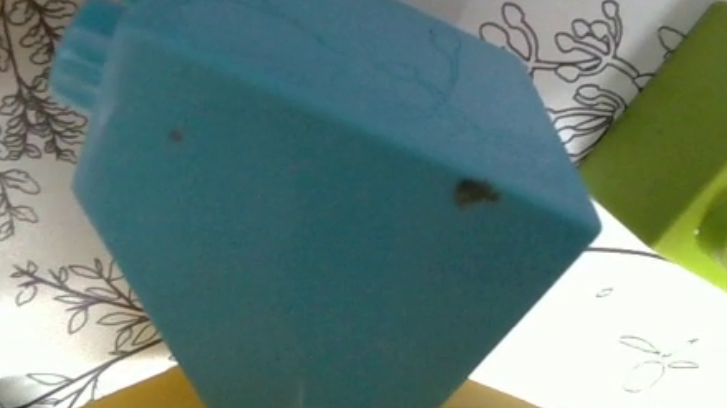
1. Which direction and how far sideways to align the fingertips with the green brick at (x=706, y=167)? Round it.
2 in right
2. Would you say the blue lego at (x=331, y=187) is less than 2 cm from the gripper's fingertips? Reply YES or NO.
NO
